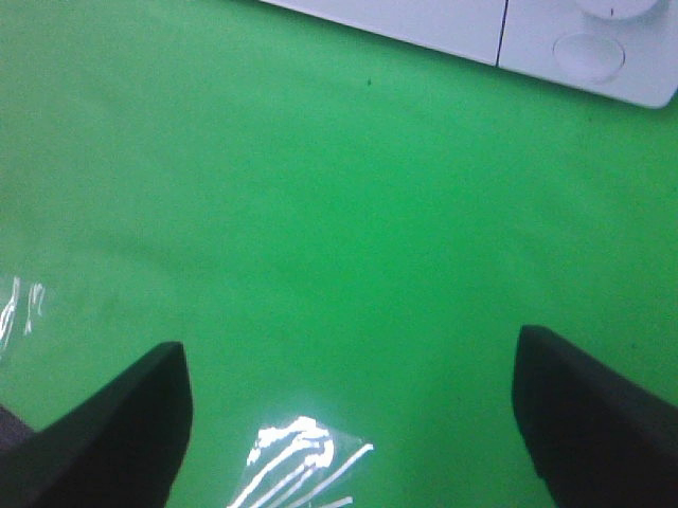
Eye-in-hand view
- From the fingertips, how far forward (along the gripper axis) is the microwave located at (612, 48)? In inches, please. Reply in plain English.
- The forward offset of the microwave from the gripper's fingertips along the gripper's pointing direction is 6.8 inches.
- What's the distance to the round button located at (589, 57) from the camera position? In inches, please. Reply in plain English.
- From the lens, the round button located at (589, 57) is about 10.4 inches away.
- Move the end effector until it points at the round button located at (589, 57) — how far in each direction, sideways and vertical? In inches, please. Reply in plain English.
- In the plane normal to the approach direction, the tool must move to align with the round button located at (589, 57) by 4.8 inches to the right and 2.6 inches up.
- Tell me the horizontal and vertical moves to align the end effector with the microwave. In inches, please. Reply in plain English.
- The horizontal and vertical correction to target the microwave is 5.1 inches to the right and 2.8 inches up.
